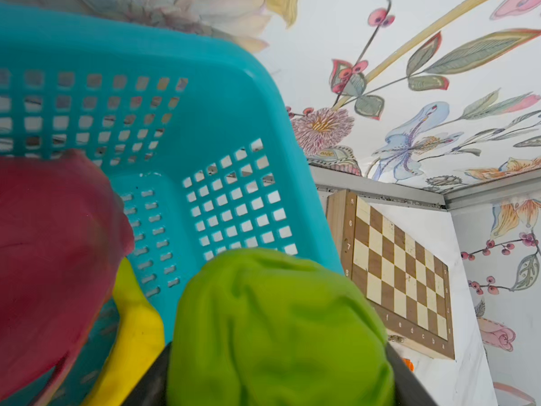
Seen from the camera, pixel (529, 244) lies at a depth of 557 mm.
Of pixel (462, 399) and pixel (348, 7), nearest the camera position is pixel (348, 7).
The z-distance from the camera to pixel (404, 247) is 385 mm.
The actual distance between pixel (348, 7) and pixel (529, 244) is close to 605 mm.
